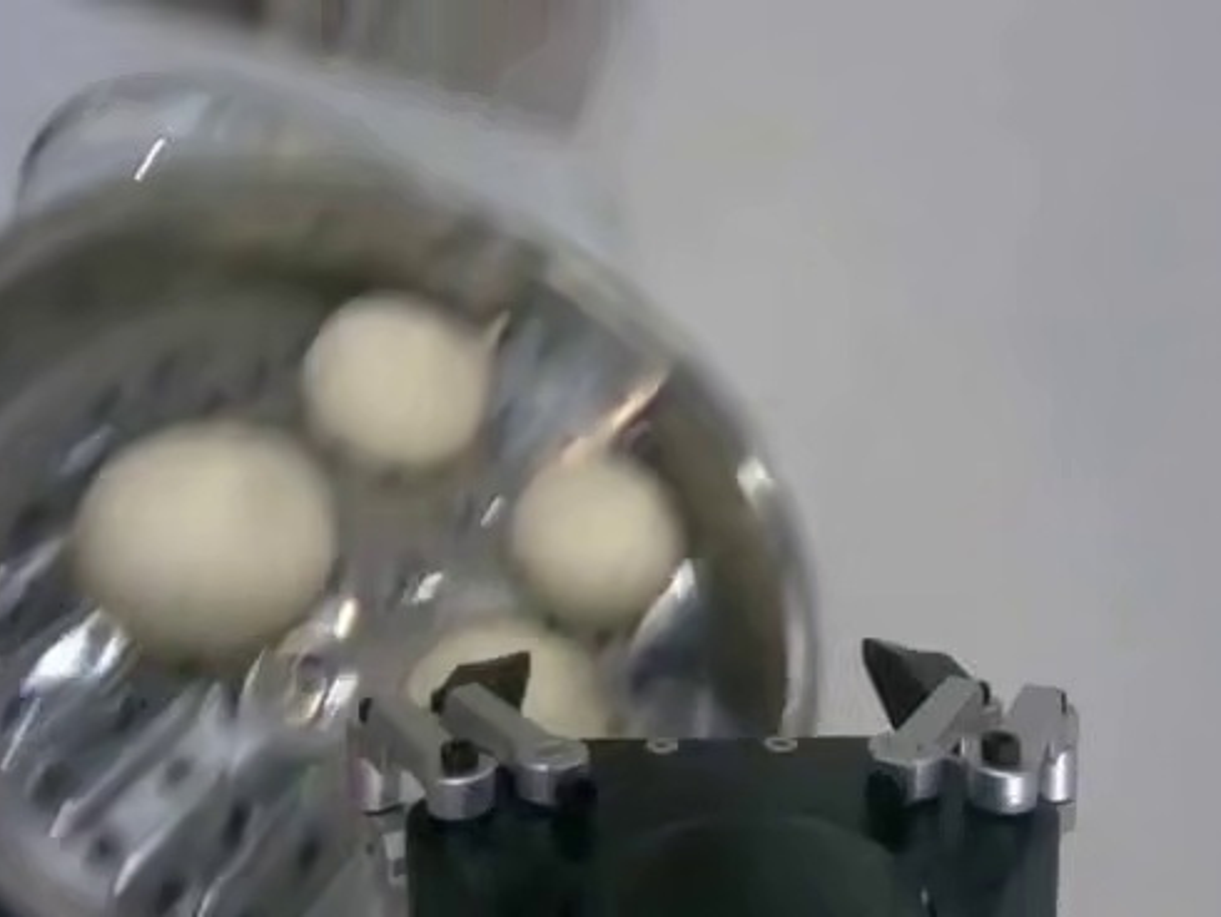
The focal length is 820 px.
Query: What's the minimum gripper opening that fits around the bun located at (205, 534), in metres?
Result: 0.078 m, roughly.
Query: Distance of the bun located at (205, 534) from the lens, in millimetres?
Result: Estimated at 253 mm.
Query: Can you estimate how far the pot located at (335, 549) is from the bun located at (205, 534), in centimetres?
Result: It's about 5.2 cm.
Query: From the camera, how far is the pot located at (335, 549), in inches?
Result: I'd say 11.7 in.
